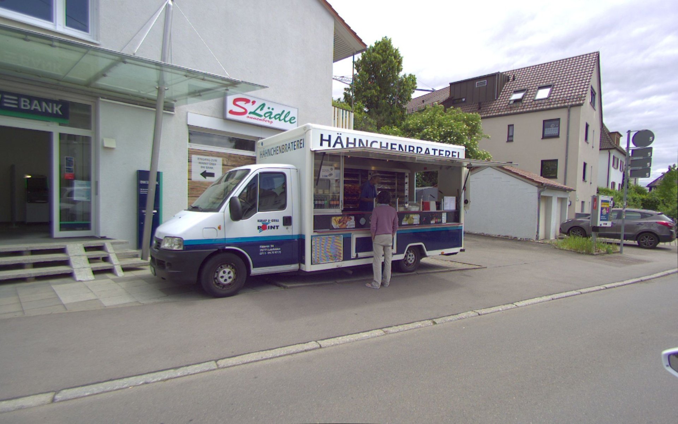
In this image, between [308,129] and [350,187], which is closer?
[308,129]

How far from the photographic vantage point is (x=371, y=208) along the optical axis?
6238 millimetres

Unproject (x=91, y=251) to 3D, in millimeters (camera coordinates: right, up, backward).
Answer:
(-4712, -667, -6544)

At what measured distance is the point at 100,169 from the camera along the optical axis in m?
7.55

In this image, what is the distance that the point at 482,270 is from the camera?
26.1 feet

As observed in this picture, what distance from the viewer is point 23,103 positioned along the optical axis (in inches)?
270

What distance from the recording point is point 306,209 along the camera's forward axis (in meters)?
5.87

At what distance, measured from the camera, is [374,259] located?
631 centimetres

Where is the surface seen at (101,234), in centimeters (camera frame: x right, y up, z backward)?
(-528, -41, -766)

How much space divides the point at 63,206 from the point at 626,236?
21.8 m

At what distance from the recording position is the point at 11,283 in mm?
5392

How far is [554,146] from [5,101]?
92.3ft

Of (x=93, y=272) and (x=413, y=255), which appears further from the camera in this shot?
(x=413, y=255)

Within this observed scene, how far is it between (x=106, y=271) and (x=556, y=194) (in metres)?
21.1

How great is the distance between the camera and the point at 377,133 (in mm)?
6691

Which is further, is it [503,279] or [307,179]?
[503,279]

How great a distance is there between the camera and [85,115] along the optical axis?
7.63 meters

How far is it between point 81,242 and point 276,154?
4086 mm

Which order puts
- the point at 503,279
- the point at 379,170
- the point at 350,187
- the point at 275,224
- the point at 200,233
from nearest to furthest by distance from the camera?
1. the point at 200,233
2. the point at 275,224
3. the point at 503,279
4. the point at 350,187
5. the point at 379,170

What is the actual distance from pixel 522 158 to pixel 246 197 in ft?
81.9

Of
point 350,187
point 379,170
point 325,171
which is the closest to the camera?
point 325,171

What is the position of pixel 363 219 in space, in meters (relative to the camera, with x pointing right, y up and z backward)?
(0.42, -0.10, -6.69)

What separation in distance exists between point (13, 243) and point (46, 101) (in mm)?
2914
